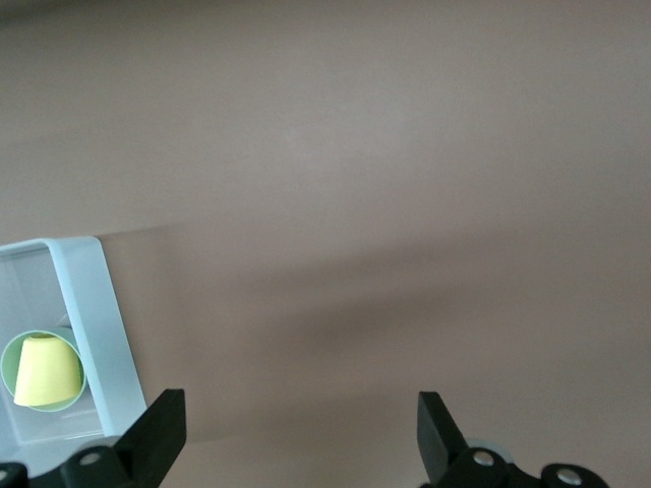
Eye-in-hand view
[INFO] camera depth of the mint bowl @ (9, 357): 22 inches.
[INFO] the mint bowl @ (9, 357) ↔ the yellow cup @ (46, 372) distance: 3 inches.
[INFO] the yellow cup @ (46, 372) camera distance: 21 inches.
